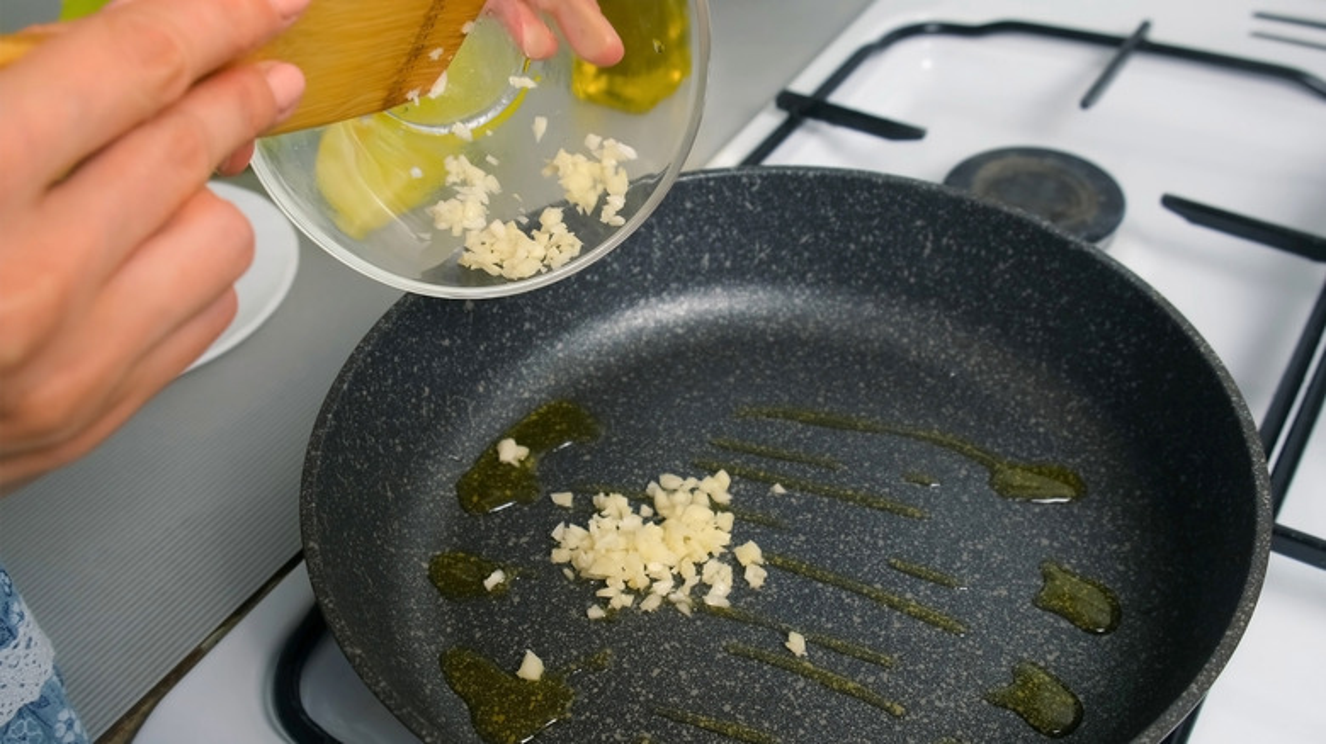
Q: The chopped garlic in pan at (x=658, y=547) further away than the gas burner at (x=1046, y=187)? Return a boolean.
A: False
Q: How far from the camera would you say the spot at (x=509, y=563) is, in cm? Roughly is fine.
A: The camera is 47 cm from the spot at (x=509, y=563).
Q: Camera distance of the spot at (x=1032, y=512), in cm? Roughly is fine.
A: Approximately 48 cm.
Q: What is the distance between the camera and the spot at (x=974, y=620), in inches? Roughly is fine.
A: It's about 18 in away.
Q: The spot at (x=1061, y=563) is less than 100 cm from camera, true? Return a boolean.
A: True
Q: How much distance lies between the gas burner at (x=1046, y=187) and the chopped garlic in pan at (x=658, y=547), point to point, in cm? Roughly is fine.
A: I'd say 22 cm.
